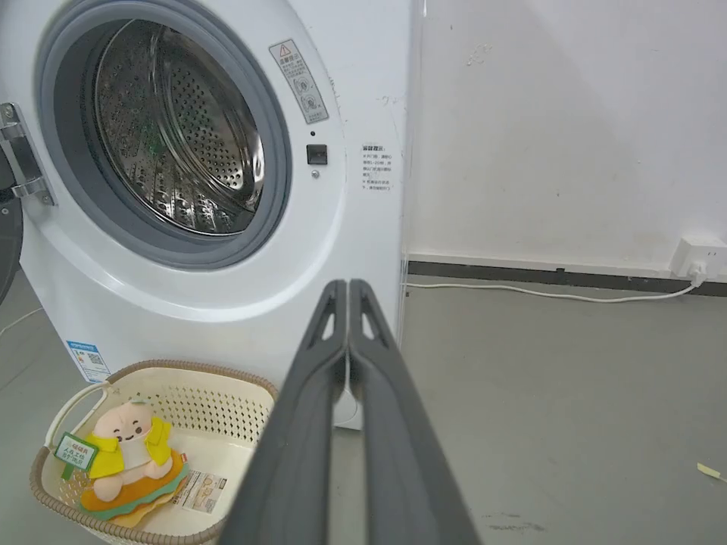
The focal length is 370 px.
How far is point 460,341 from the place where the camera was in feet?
2.751

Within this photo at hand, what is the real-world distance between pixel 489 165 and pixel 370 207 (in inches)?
22.43

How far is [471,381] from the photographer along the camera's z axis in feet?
2.439

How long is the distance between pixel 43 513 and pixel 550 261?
112.7cm

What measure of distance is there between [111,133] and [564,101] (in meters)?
0.842

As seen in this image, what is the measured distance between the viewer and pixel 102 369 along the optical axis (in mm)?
651

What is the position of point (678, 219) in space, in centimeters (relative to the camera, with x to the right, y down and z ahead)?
(71.6, -12.0, 87.0)

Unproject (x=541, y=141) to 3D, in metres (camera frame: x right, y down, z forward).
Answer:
(0.386, -0.287, 0.825)

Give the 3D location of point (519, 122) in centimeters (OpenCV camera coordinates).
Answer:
(33.2, -32.4, 81.2)

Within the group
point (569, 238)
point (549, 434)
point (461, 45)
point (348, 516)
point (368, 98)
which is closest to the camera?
point (368, 98)

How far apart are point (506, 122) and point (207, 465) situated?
34.60 inches

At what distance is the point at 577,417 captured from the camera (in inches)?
26.52

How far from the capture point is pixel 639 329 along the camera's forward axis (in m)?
0.856

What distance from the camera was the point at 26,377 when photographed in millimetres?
747

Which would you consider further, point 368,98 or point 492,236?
point 492,236

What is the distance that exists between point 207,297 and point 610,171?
0.869 metres

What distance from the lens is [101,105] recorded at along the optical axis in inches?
19.21

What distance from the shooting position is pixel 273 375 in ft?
1.877

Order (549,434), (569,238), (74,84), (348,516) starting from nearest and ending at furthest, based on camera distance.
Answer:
(74,84)
(348,516)
(549,434)
(569,238)

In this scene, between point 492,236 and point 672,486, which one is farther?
point 492,236

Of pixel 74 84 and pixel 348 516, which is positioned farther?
pixel 348 516

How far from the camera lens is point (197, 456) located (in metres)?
0.593

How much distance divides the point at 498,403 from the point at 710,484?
316 millimetres
